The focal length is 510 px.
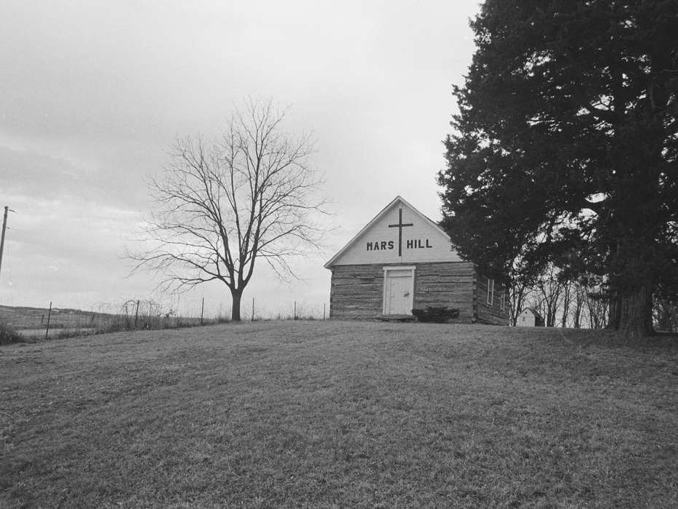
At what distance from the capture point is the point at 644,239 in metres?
12.9

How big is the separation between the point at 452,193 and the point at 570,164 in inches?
155

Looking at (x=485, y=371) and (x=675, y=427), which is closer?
(x=675, y=427)

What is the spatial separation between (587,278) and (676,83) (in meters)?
5.14

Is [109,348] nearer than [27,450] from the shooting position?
No

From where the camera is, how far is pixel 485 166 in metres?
15.3

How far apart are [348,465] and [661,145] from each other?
1135cm

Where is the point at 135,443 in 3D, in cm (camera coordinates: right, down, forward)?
(-333, 308, 832)

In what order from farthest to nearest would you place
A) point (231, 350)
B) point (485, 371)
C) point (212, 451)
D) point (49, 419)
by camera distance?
point (231, 350) > point (485, 371) > point (49, 419) > point (212, 451)

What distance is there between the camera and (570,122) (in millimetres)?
14188

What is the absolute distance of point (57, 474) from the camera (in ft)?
24.4

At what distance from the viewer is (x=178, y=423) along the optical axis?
9080 mm

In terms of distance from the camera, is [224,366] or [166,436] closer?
[166,436]

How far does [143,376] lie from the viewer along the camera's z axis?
12.8m

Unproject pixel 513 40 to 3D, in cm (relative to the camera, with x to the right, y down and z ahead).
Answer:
(482, -592, 1438)

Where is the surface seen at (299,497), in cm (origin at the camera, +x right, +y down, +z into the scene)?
(-49, 301, 637)

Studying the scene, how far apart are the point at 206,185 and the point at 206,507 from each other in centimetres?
2922

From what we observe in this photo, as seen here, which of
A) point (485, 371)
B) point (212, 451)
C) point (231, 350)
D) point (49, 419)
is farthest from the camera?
point (231, 350)

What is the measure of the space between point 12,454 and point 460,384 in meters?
8.27

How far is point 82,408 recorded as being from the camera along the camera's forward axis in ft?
33.9

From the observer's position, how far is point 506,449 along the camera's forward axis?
24.7ft

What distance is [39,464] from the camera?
7.79 meters

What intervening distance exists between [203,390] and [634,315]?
40.0ft
